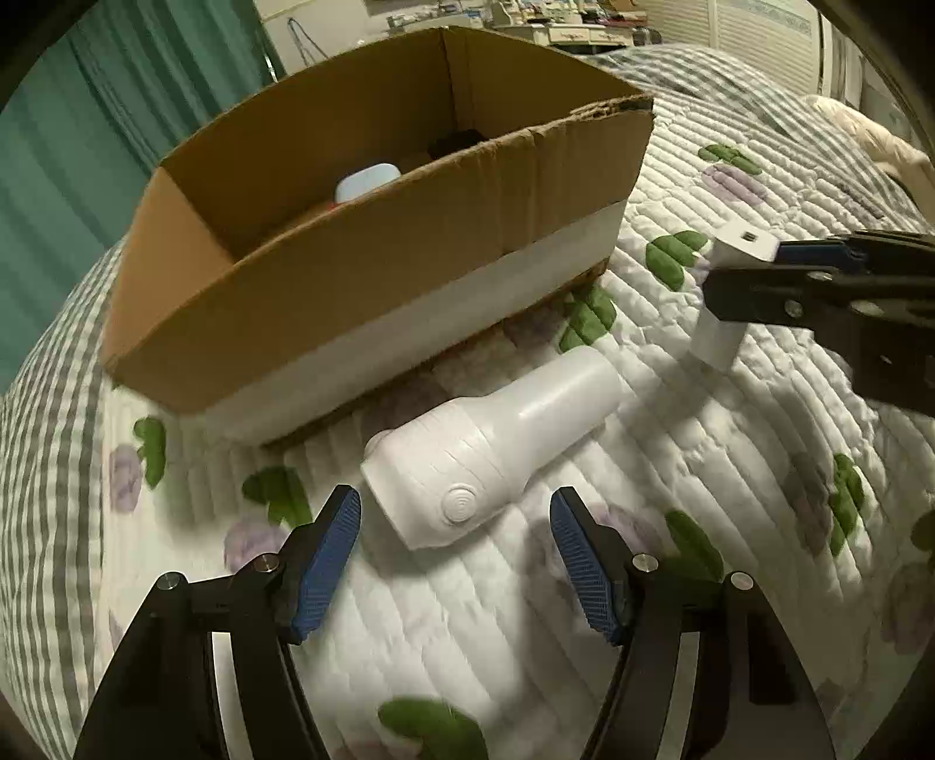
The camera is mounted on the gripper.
Operator: Depth of the white bottle at x=446, y=470 from the viewer (centimetres)?
Robot: 9.8 cm
Operator: What's the spatial distance between the brown cardboard box at x=238, y=286 and the white bottle at x=446, y=470 (centimetres)?
Robot: 7.4 cm
Operator: Width across the white bottle at x=446, y=470, please. Report lengths in centimetres.
Robot: 3.2 cm
